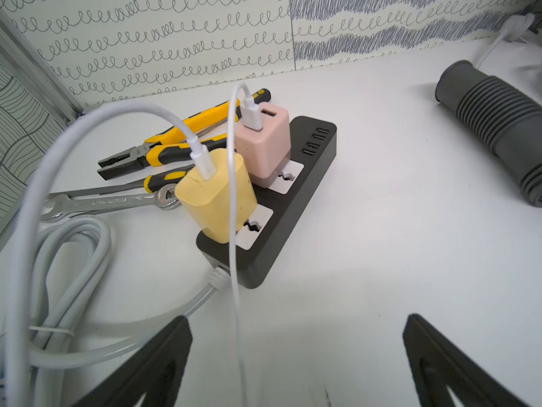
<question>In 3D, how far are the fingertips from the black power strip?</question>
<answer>0.168 m</answer>
